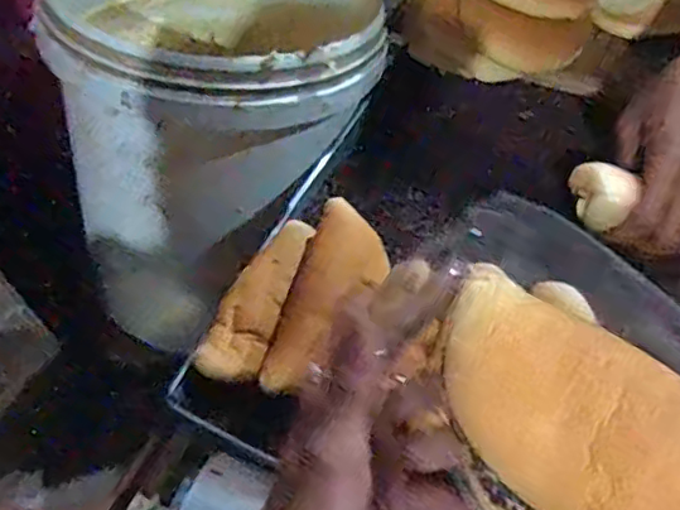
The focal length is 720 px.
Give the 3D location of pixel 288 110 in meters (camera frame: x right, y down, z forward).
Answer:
(-0.042, -0.117, 0.583)

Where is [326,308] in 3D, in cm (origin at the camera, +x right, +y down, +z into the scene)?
(-1.1, 4.3, 57.0)

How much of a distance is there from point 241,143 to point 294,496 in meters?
0.359

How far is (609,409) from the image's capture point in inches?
9.68

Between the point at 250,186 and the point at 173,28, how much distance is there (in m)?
0.294

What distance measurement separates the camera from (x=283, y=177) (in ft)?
2.082

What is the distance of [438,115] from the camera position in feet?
2.221

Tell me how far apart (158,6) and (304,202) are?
0.308 m

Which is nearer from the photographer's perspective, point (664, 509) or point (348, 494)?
point (664, 509)

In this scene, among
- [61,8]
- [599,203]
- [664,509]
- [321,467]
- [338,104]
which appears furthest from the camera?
[61,8]

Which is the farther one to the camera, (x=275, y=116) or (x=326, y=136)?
(x=326, y=136)

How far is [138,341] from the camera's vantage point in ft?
2.026

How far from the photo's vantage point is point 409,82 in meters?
0.656

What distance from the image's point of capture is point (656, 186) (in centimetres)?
52.2

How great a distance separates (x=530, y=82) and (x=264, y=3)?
0.349 metres

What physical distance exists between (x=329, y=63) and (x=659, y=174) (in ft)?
0.872

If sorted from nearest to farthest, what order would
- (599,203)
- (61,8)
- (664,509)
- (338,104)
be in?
1. (664,509)
2. (599,203)
3. (338,104)
4. (61,8)

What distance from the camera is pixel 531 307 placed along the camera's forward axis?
27.5 cm

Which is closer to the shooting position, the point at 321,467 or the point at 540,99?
the point at 321,467

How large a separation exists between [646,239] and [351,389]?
34.8 cm

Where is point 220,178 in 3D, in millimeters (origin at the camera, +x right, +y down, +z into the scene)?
(-97, -62, 580)

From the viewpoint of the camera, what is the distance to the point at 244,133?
56.8cm

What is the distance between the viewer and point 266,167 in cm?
61.1
